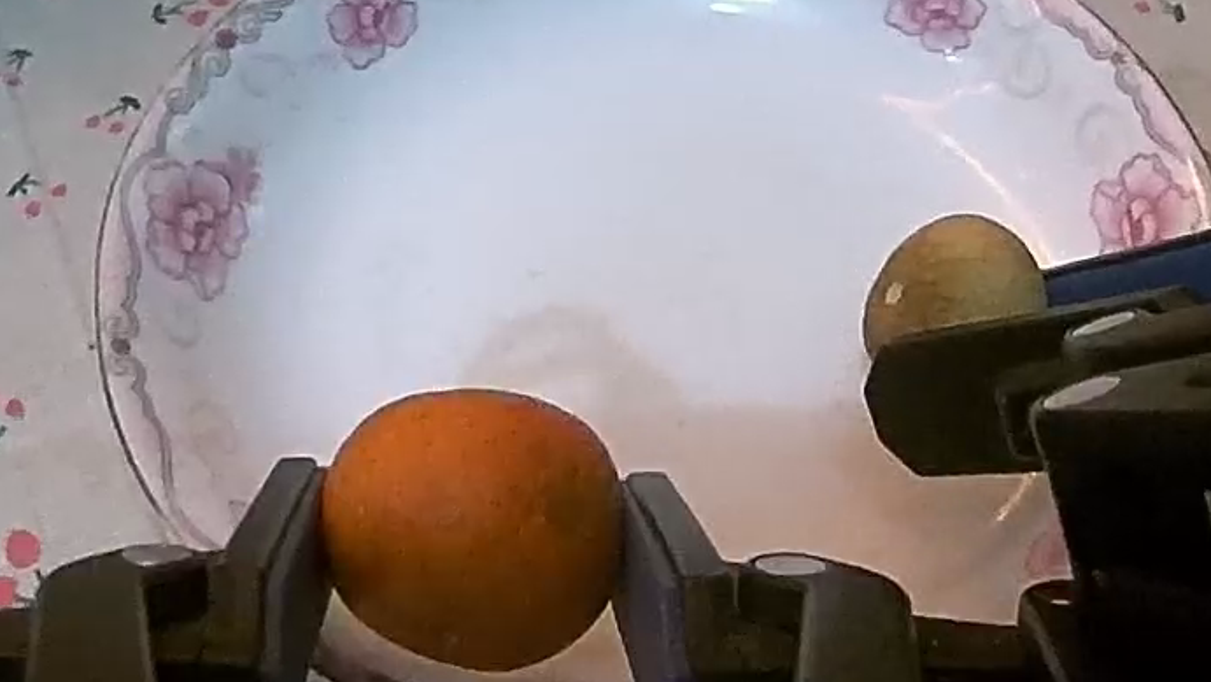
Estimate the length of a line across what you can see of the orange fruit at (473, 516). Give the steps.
Actual size ≈ 3.1 cm
Endpoints: (473, 388), (473, 672)
Size in pixels = 672 - 388 = 284 px
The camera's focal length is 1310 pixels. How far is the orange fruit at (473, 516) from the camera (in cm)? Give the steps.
Distance = focal length × actual size / size in pixels = 1310 × 3.1 / 284 = 14.3 cm
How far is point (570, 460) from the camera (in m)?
0.14
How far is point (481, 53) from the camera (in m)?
0.25
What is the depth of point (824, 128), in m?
0.24
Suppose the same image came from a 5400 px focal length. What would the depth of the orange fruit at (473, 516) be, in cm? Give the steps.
Distance = focal length × actual size / size in pixels = 5400 × 3.1 / 284 = 58.9 cm
